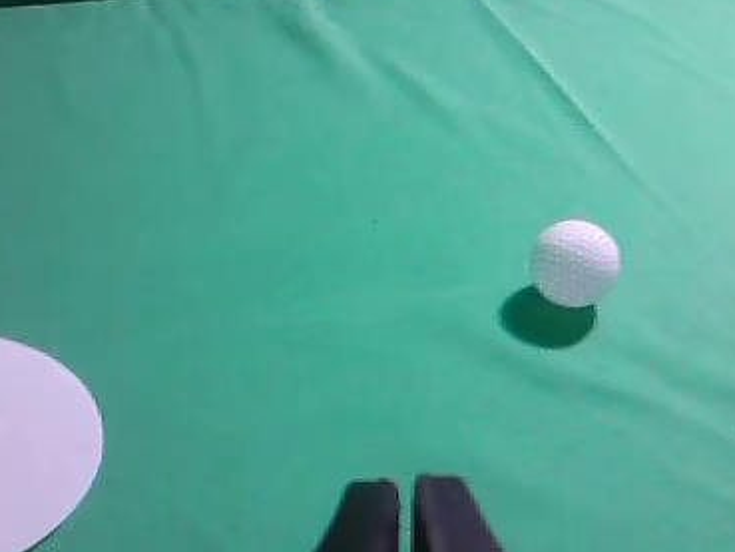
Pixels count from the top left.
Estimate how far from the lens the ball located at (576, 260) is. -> Roughly 40 cm
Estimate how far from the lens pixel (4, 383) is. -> Roughly 36 cm
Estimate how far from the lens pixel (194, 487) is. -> Roughly 34 cm
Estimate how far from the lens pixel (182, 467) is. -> Roughly 34 cm
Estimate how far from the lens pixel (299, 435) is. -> Roughly 36 cm
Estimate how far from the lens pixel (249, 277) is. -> Roughly 43 cm
